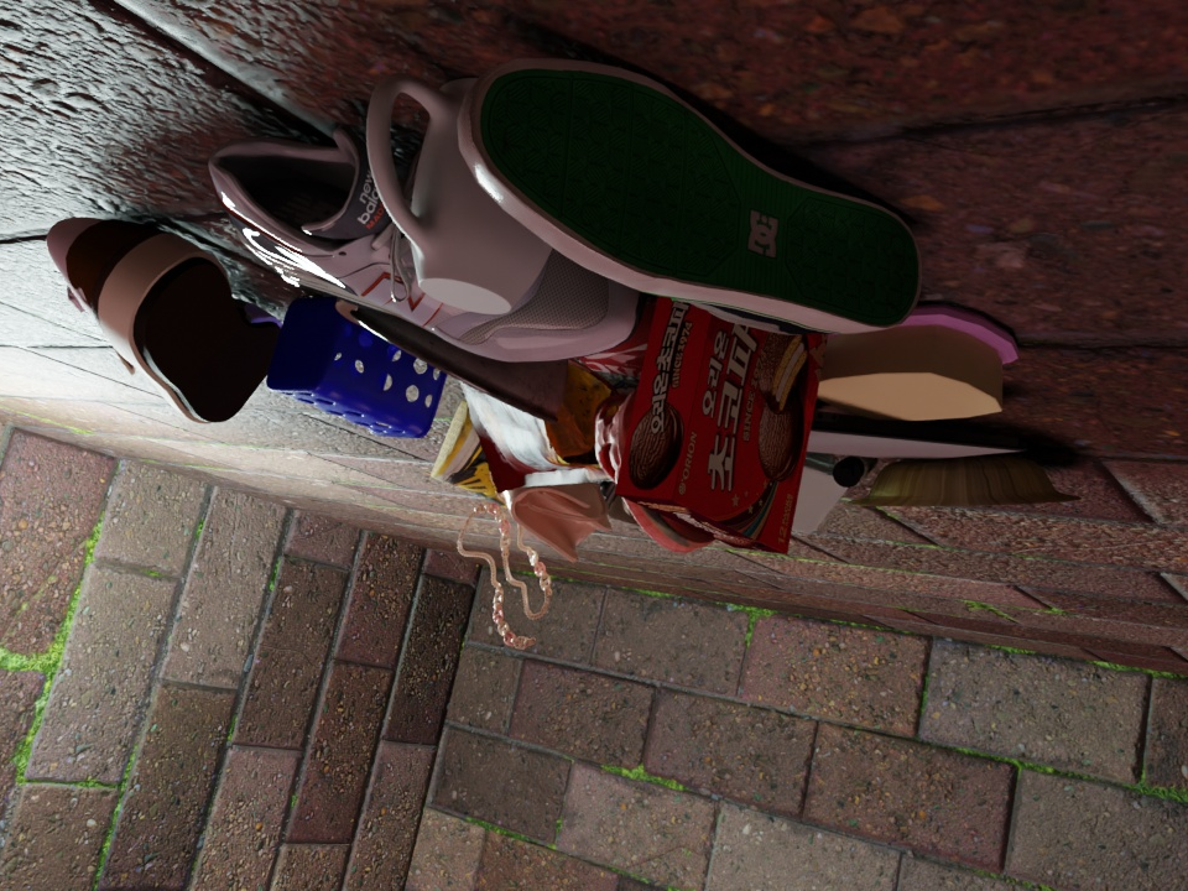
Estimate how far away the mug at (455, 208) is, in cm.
51.0
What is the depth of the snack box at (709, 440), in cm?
63.7
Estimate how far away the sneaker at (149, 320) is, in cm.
91.2
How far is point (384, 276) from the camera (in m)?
0.547
